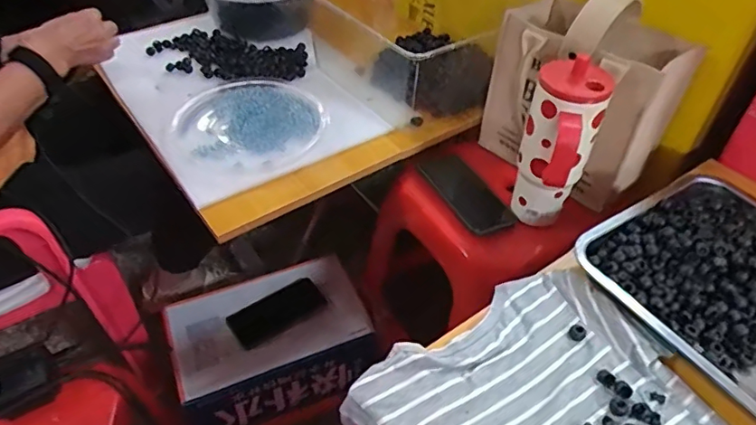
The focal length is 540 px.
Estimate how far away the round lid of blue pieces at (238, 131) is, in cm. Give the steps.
Edge pixels: (170, 123), (327, 123)
Actual span: about 23.8 cm
Apparent span = 327 - 170 = 157 px
Depth = focal length * actual span / apparent span = 540 * 23.8 / 157 = 81.9 cm
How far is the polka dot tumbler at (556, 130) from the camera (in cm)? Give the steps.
Edge pixels: (586, 54), (525, 224)
Actual span: about 22.8 cm
Apparent span = sqrt((586 - 525)^2 + (224 - 54)^2) = 181 px
Depth = focal length * actual span / apparent span = 540 * 22.8 / 181 = 68.0 cm
